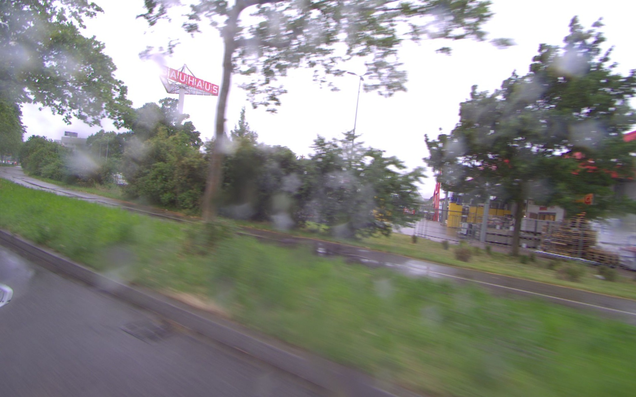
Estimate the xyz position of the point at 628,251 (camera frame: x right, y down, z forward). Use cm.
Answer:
(1681, 232, 1779)

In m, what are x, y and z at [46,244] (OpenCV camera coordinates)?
(-4.94, 0.64, 5.92)

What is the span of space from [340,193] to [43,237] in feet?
28.9

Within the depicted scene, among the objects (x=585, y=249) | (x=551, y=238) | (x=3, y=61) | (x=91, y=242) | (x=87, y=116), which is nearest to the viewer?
(x=91, y=242)

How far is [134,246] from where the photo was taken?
623 centimetres

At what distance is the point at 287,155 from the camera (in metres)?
14.5

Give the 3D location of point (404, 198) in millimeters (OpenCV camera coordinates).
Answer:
(3285, -337, 12683)

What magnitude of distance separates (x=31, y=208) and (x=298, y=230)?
8.56 m

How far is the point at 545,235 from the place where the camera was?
2150 cm

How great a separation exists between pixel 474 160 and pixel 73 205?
61.0 feet

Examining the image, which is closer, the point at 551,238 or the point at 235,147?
the point at 235,147

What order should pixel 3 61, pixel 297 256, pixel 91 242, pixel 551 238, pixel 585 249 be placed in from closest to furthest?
pixel 91 242 → pixel 297 256 → pixel 3 61 → pixel 585 249 → pixel 551 238

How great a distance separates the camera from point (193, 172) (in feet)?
52.0

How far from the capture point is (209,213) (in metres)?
6.36

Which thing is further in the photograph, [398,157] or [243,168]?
[243,168]

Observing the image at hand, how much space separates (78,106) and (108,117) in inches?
53.4

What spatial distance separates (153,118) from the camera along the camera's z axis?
104 feet

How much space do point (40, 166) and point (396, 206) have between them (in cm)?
4152

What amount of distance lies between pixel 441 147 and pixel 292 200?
7.49m

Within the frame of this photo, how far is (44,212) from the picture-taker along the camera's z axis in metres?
8.52

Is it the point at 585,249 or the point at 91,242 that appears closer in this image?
the point at 91,242

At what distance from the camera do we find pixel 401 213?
12.9m

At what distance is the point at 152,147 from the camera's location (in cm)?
1949
